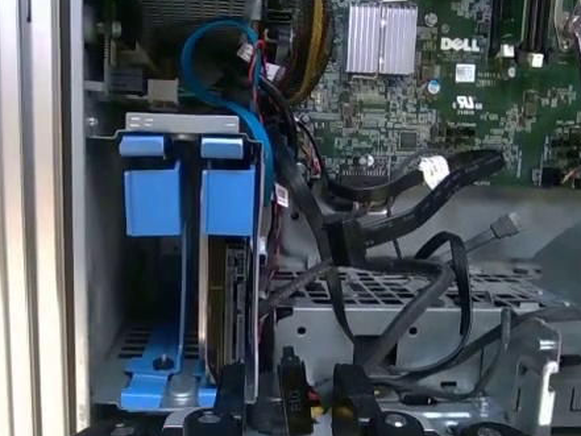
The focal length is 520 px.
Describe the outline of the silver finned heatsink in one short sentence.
The finned heatsink has a roughly rectangular outline.
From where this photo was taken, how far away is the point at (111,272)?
25.3 cm
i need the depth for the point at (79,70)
18.1 cm
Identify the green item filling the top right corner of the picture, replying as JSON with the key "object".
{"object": "circuit board"}
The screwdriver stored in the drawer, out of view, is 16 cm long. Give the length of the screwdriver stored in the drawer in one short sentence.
The screwdriver in the drawer is 16 cm long.
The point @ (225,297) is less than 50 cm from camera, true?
Yep
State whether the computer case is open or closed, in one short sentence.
The computer case is open, with its insides exposed.
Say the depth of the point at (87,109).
18.9 cm
